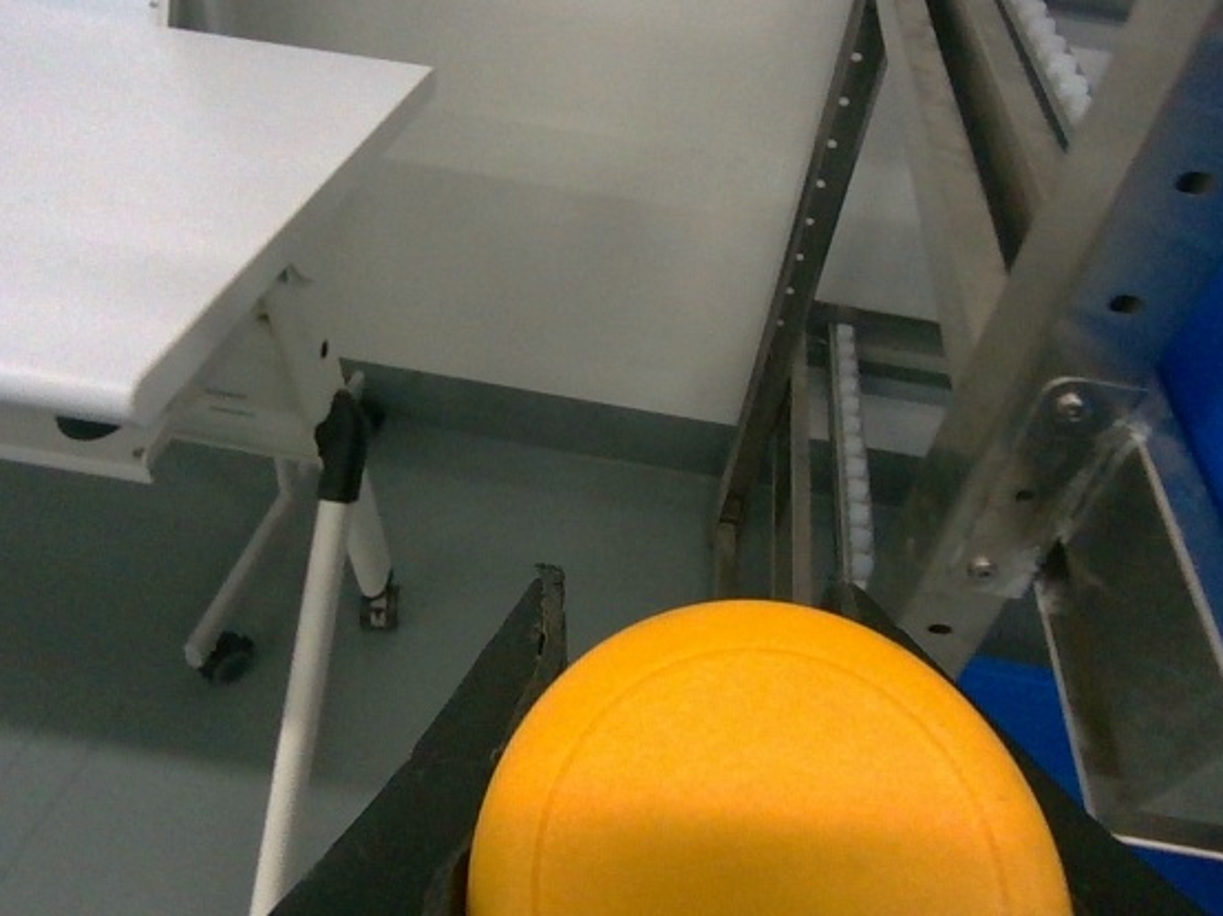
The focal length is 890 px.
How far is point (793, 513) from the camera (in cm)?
98.2
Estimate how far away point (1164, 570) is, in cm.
32.6
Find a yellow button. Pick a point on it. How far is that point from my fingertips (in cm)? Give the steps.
Where the fingertips would meet: pixel (692, 604), depth ≈ 10.1 cm
Yellow button: pixel (740, 760), depth ≈ 6.3 cm
Forward = object depth − fingertip depth = 6.3 − 10.1 = -3.8 cm
Right of the fingertips ≈ 0.0 cm
Down from the fingertips ≈ 0.3 cm
Straight-line distance = √(forward² + right² + down²) = √((-3.8)² + 0.0² + 0.3²) = 3.8 cm
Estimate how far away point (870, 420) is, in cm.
125.6
